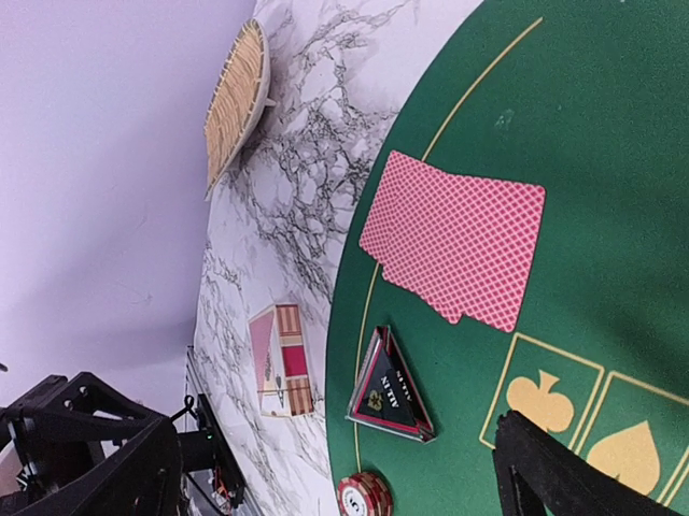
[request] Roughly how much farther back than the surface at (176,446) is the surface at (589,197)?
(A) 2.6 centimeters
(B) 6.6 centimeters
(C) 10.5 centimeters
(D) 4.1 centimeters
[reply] A
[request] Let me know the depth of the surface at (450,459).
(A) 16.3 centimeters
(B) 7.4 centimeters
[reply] A
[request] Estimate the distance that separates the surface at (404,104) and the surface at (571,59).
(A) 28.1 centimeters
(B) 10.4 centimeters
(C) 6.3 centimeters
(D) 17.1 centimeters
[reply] B
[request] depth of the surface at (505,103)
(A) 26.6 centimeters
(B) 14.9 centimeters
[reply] B
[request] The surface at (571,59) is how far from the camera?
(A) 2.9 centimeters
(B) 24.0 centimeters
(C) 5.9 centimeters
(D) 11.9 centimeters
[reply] D
